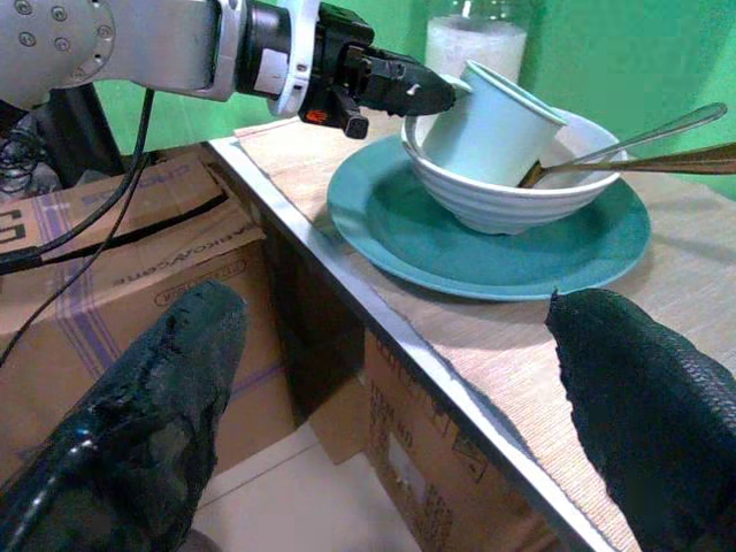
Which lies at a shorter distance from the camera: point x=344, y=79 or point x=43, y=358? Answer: Point x=344, y=79.
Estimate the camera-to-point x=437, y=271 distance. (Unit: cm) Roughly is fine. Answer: Roughly 31 centimeters.
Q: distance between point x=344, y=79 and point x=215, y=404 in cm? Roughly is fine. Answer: Roughly 21 centimeters.
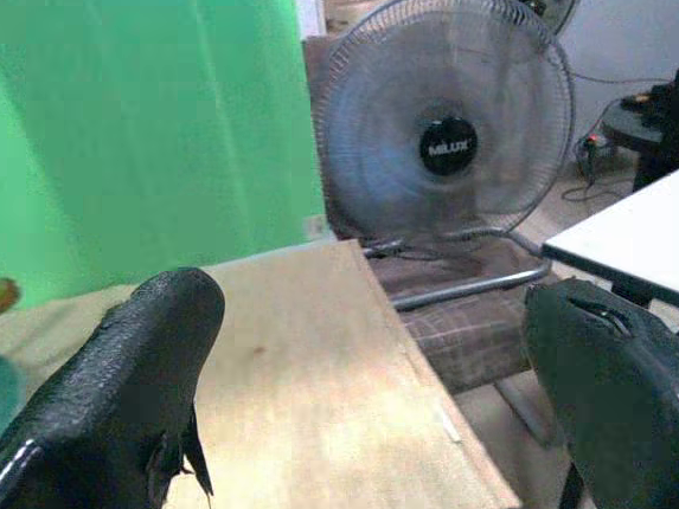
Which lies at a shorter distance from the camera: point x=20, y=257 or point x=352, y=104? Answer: Point x=20, y=257.
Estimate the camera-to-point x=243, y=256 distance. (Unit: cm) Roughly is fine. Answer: Roughly 50 centimeters.
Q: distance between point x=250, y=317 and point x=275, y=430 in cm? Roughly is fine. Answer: Roughly 13 centimeters.
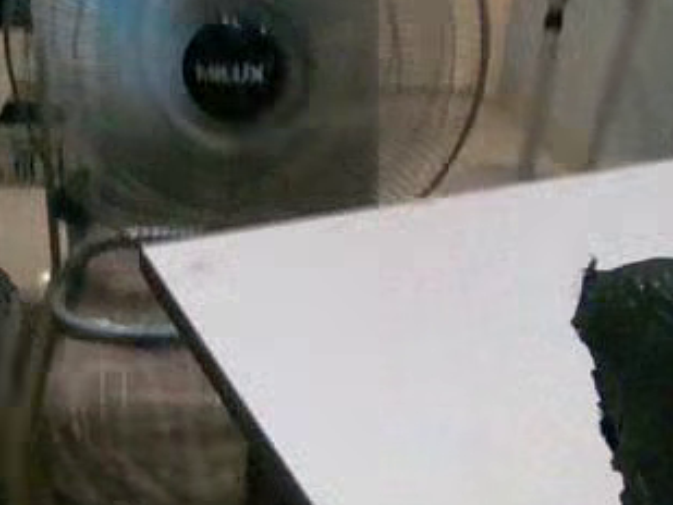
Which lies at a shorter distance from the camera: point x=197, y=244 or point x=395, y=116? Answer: Point x=197, y=244.
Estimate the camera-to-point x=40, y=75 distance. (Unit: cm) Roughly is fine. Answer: Roughly 81 centimeters.
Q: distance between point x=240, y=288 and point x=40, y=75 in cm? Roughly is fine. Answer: Roughly 48 centimeters.
